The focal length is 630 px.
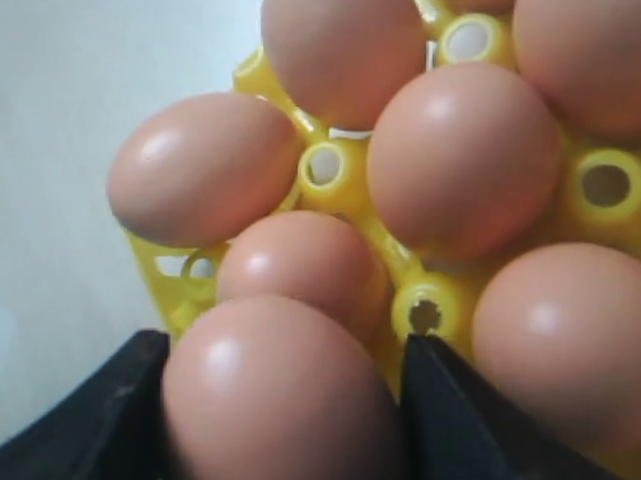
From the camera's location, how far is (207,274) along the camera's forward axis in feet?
0.614

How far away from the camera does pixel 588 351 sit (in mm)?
114

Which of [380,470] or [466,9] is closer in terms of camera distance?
[380,470]

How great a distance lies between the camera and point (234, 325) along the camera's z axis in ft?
0.342

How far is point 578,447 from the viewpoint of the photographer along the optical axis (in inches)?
4.81

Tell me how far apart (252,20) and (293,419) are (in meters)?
0.196

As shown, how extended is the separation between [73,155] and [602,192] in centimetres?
22.7

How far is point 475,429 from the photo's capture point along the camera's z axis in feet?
0.283

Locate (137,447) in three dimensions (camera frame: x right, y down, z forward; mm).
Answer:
(-28, 32, 97)

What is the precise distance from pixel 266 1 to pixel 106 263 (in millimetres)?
145

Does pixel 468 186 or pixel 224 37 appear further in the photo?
pixel 224 37

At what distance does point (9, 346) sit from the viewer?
27.7cm

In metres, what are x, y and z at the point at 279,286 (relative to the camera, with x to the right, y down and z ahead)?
(-0.009, 0.011, 0.143)

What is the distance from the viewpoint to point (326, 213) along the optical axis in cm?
17.1

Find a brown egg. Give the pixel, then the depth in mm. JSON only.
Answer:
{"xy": [276, 427], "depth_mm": 94}

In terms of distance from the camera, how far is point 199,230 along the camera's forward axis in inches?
6.77

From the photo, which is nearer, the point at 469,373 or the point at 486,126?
the point at 469,373

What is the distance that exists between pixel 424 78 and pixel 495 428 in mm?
81
